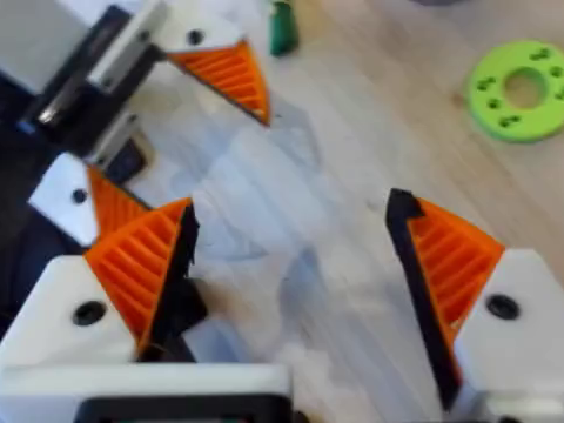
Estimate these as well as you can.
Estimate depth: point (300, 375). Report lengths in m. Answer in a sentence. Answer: The depth of point (300, 375) is 0.420m.
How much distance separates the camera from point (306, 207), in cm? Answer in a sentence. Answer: From where the picture was taken, point (306, 207) is about 44.7cm away.
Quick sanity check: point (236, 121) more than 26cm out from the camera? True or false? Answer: true
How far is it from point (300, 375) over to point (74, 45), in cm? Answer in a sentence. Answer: Point (300, 375) and point (74, 45) sit about 33.9cm from each other.
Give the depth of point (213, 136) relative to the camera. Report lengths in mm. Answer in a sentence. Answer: Point (213, 136) appears at a camera distance of 482mm.
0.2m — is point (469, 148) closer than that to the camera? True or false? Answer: false
